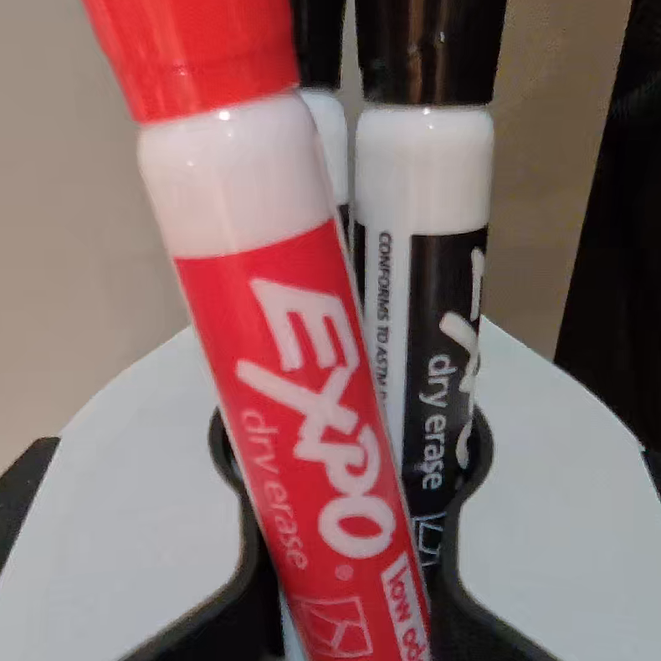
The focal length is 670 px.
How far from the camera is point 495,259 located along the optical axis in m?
0.156

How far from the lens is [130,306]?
0.506 feet

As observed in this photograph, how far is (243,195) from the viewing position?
60mm

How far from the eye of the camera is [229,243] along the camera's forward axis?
61 millimetres

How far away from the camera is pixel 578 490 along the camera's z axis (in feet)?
0.274

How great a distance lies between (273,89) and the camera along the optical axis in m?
0.060
